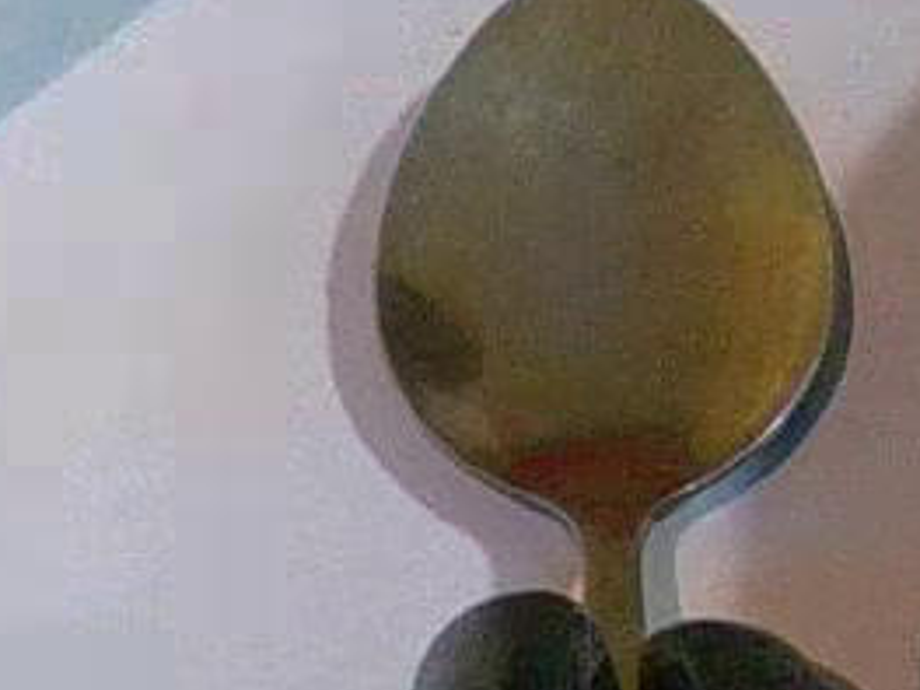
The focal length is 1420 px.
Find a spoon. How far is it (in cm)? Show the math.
Position in the image: (606, 236)
Edge pixels: (445, 446), (819, 181)
Apparent span = √((819 − 445)² + (446 − 181)²) = 458 px
Real span ≈ 4.0 cm
Distance = focal length × real span / apparent span = 1420 × 4.0 / 458 = 12.4 cm
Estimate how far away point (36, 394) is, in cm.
14.3
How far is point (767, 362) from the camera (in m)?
0.118
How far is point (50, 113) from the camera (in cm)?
16.5
